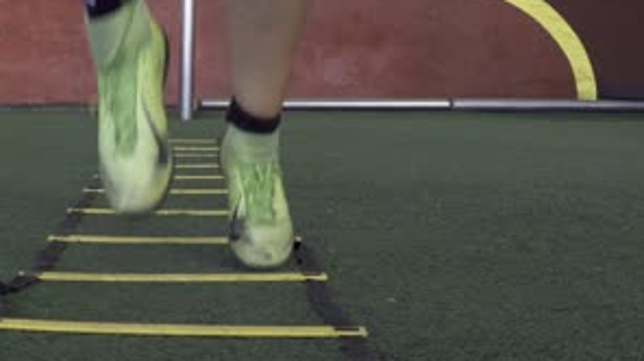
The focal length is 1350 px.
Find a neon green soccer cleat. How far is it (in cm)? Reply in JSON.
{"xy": [131, 107], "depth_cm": 154.5}
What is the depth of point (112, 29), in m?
1.496
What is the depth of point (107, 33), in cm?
149.9
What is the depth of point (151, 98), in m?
1.563
